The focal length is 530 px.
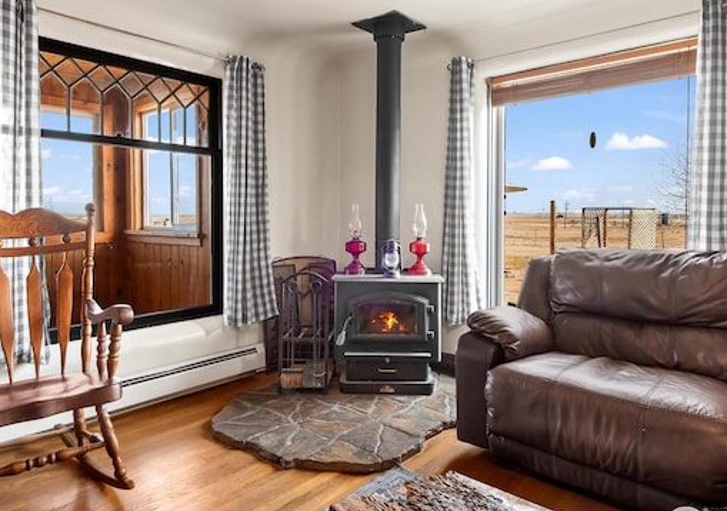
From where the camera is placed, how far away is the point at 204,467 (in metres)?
2.46

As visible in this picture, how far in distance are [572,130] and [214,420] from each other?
2911 mm

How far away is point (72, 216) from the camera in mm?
4162

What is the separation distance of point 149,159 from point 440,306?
2.82 meters

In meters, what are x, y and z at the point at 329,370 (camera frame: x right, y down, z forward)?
(-0.23, 0.80, 3.68)

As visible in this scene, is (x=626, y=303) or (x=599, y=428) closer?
(x=599, y=428)

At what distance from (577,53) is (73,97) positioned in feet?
10.1

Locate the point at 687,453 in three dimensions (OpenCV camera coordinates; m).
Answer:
(1.13, 0.69, 1.81)

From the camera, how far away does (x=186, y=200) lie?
14.0 feet

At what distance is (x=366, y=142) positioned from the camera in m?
4.44

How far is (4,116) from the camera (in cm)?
267

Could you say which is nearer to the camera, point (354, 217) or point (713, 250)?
point (713, 250)

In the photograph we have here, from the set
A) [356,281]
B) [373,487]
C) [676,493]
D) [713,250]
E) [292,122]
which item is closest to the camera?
[676,493]

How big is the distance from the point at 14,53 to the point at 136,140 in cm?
79

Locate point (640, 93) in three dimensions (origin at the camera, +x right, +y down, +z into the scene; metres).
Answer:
(1.72, -1.00, 3.29)

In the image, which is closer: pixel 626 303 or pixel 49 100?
pixel 626 303

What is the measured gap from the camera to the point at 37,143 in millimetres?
2779

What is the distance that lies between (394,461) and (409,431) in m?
0.32

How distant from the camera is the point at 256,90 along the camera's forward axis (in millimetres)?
3861

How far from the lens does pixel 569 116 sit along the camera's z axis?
3.60 m

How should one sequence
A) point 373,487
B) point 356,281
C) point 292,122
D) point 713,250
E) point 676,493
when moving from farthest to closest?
1. point 292,122
2. point 356,281
3. point 713,250
4. point 373,487
5. point 676,493

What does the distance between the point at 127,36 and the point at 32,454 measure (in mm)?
2352

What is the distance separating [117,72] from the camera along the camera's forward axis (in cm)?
334
